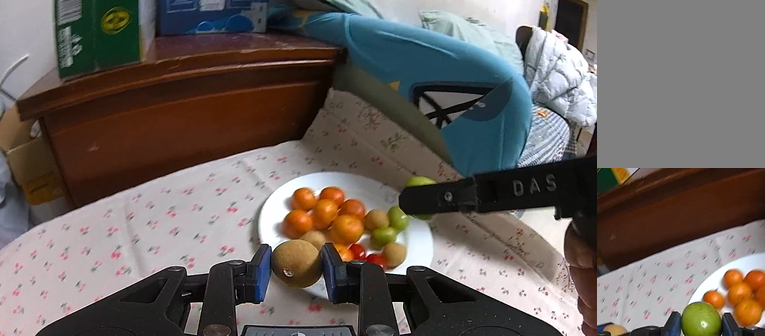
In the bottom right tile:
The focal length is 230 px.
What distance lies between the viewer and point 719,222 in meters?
0.450

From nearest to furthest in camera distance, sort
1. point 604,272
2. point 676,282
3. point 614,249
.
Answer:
point 676,282, point 614,249, point 604,272

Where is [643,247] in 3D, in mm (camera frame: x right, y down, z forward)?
(-84, -11, 505)

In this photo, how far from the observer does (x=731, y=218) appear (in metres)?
0.439

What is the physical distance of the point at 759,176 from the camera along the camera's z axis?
1.242ft

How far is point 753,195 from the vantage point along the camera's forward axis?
1.323 feet

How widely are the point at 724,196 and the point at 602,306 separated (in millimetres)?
318

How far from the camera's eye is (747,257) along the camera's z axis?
35.2 centimetres

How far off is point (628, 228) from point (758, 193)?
0.274m

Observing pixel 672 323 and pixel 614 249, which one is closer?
pixel 672 323

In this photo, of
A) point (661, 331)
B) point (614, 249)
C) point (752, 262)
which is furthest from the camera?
point (614, 249)

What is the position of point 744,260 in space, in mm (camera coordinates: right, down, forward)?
(100, 13, 351)

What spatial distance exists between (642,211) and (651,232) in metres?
0.052

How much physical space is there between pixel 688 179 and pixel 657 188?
6.0 centimetres

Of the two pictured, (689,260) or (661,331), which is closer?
(661,331)

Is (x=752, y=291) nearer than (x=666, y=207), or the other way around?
(x=752, y=291)

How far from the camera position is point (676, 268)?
0.426 m

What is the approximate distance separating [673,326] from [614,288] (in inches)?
14.65

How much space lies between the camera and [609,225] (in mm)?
475

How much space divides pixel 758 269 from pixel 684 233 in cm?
20.7

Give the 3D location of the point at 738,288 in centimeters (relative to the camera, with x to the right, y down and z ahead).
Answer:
(7.5, 4.7, 28.7)

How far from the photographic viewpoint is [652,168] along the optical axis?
40.9 centimetres

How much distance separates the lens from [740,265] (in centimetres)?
34.8
